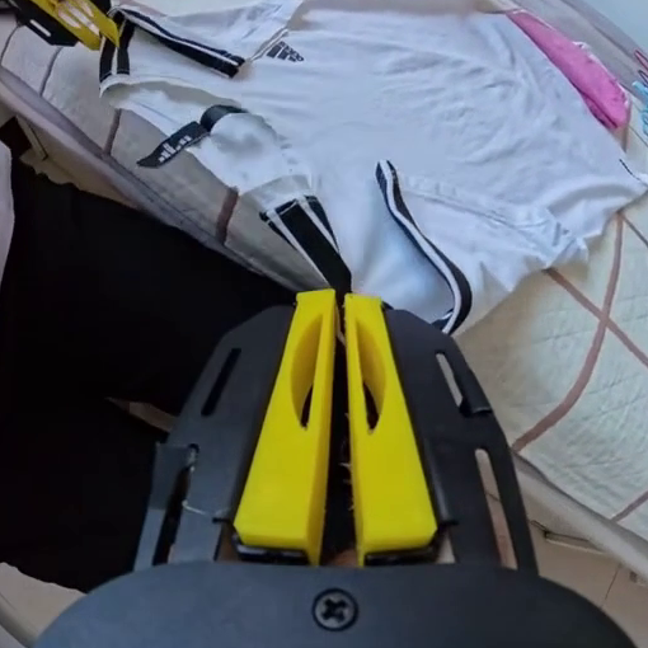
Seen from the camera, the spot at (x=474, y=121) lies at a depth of 14.9 inches.
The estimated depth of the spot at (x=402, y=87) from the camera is 14.7 inches.
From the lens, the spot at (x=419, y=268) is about 12.2 inches away.
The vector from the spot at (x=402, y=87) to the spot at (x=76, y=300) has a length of 16.5 inches.
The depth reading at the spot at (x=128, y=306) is 11.3 inches.
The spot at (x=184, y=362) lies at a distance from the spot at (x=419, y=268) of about 8.9 inches.
